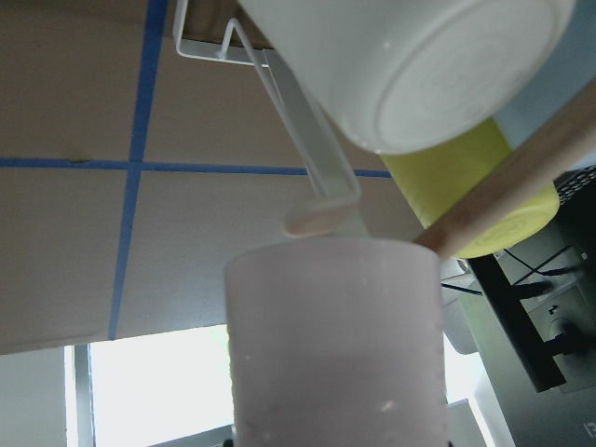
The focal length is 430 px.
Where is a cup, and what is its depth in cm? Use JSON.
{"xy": [336, 323], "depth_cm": 9.6}
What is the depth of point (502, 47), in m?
0.09
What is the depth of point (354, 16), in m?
0.08
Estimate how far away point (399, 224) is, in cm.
55.7
